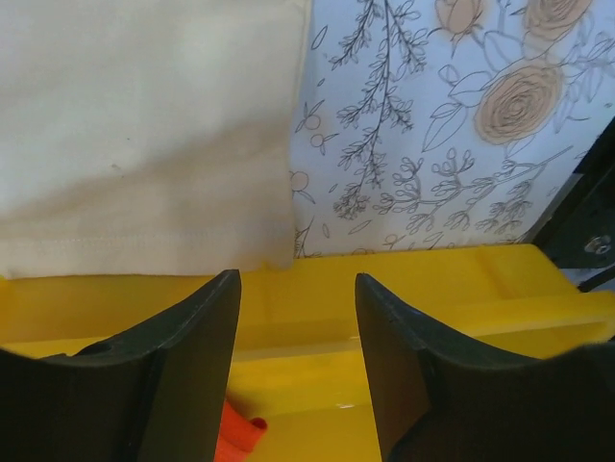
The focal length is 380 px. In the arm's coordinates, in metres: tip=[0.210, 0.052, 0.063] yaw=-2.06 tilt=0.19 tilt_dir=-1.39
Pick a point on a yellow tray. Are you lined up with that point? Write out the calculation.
Yellow tray: at (298, 371)
Spot straight below the gripper: (282, 202)
Offset right in the image ≈ 0.006 m
Offset up in the image ≈ -0.173 m
Image right, in the arm's axes = (cos(yaw), sin(yaw)) = (cos(-2.06), sin(-2.06)) = (-0.470, -0.883)
Image up, in the arm's axes = (-sin(yaw), cos(yaw)) = (0.883, -0.470)
Move = offset right * image right + offset up * image up = 0.006 * (-0.470, -0.883) + (-0.173) * (0.883, -0.470) = (-0.156, 0.076) m
Goal = tip + move = (0.210, 0.052) + (-0.156, 0.076) = (0.054, 0.128) m
Length of the move = sqrt((-0.156)^2 + 0.076^2) = 0.174 m
Lined up (within 0.02 m)? 0.174 >= 0.02, so no
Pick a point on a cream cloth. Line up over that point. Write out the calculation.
Cream cloth: at (146, 110)
Spot straight below the gripper: (282, 202)
Offset right in the image ≈ -0.051 m
Offset up in the image ≈ 0.051 m
Image right, in the arm's axes = (cos(yaw), sin(yaw)) = (cos(-2.06), sin(-2.06)) = (-0.470, -0.883)
Image up, in the arm's axes = (-sin(yaw), cos(yaw)) = (0.883, -0.470)
Move = offset right * image right + offset up * image up = -0.051 * (-0.470, -0.883) + 0.051 * (0.883, -0.470) = (0.069, 0.021) m
Goal = tip + move = (0.210, 0.052) + (0.069, 0.021) = (0.279, 0.073) m
Length of the move = sqrt(0.069^2 + 0.021^2) = 0.072 m
Lined up before moving (within 0.02 m)? 0.072 >= 0.02, so no
